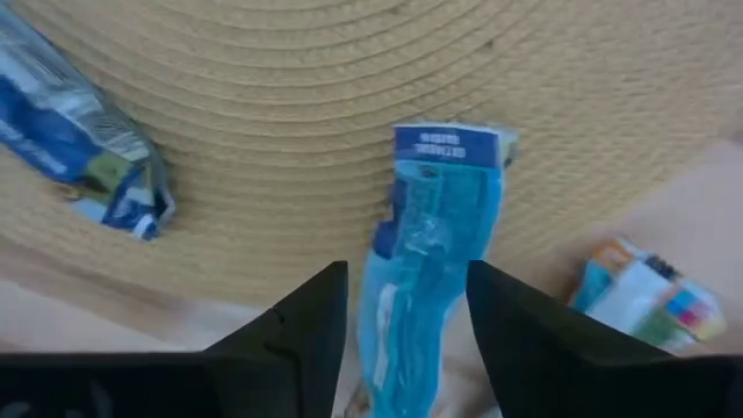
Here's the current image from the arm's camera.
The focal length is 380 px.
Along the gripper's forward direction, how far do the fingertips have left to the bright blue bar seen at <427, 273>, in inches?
Around 0.5 inches.
